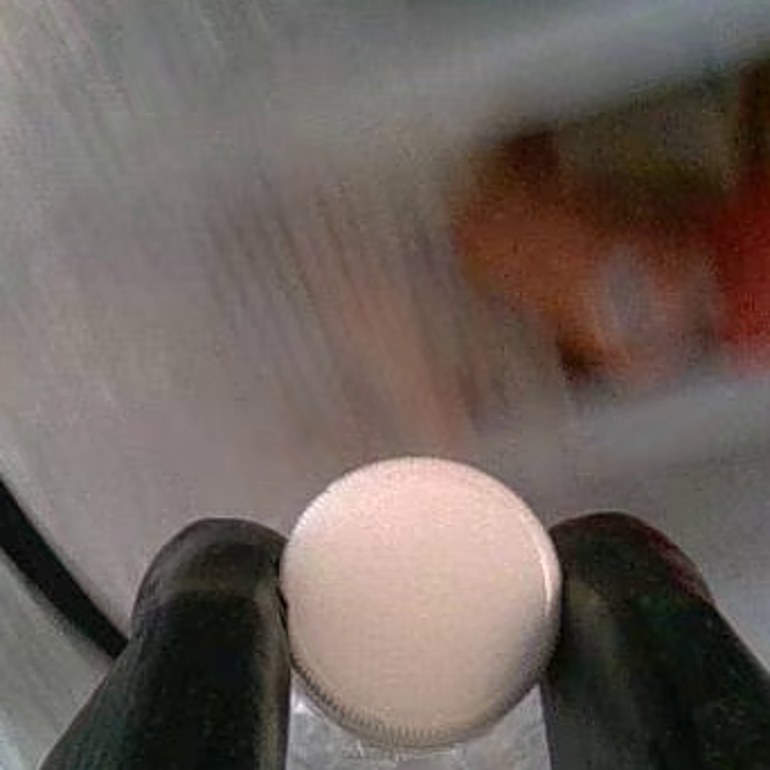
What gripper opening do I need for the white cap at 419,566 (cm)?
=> 2.6 centimeters.
